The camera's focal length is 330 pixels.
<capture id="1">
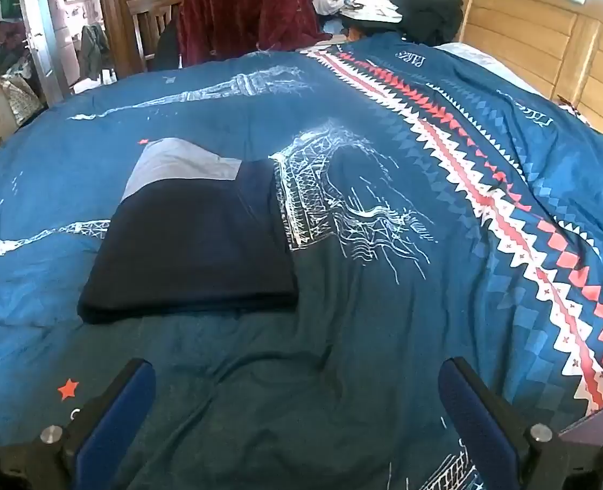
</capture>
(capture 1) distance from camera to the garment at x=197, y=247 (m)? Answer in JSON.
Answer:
{"answer_m": 0.384}
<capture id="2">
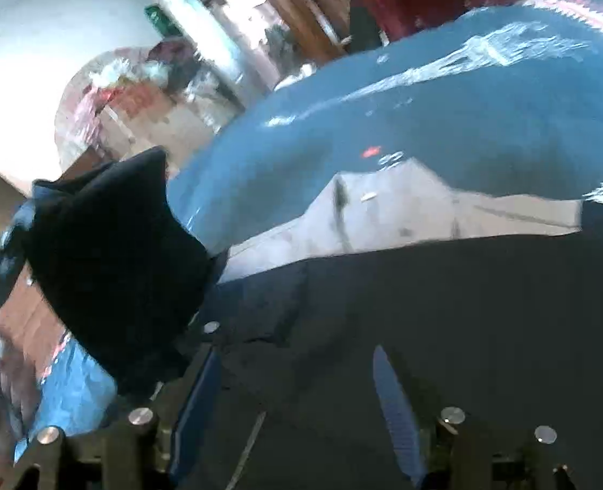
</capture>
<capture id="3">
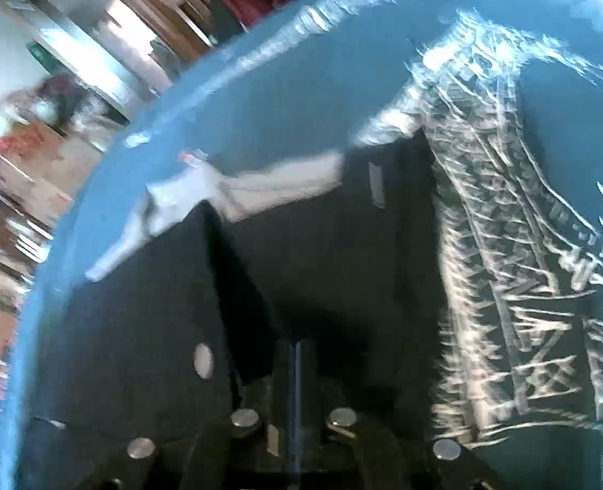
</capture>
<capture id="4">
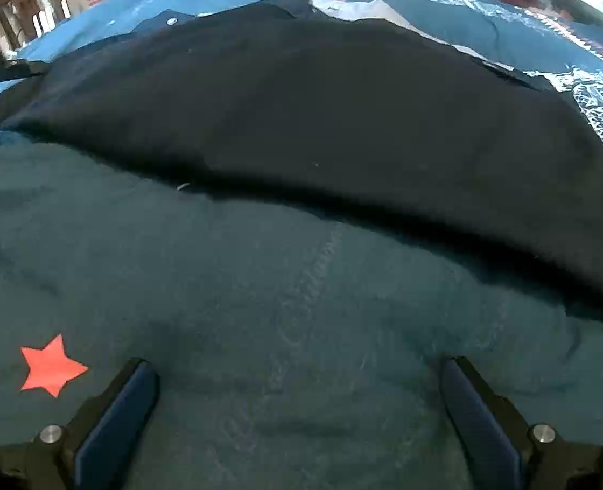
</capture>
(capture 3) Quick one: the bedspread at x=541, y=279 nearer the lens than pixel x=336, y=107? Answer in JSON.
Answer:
{"answer": true}
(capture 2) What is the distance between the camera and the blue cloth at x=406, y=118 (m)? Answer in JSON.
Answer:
{"answer_m": 0.509}
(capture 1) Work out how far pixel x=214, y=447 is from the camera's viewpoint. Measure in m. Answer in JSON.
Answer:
{"answer_m": 0.233}
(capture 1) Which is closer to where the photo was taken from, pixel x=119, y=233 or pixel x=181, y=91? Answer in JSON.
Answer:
{"answer": "pixel x=119, y=233"}
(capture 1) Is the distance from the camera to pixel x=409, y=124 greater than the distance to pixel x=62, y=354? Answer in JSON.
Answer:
{"answer": true}
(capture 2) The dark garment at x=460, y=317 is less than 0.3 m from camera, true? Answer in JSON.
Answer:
{"answer": true}
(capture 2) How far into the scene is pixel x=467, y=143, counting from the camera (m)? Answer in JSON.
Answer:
{"answer_m": 0.371}
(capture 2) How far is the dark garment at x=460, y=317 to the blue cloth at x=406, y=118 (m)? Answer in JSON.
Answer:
{"answer_m": 0.409}
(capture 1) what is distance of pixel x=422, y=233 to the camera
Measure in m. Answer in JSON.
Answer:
{"answer_m": 0.402}
